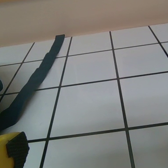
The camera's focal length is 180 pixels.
How far in the gripper's pointing direction does the loose dark strap at (38, 75) lie beyond the fingertips?
(A) 8.8 inches
(B) 4.9 inches
=> (A) 8.8 inches
How far do the fingertips need to slide left or right to match up with the loose dark strap at (38, 75)?
(A) 5.3 inches to the right
(B) 5.3 inches to the left
=> (B) 5.3 inches to the left
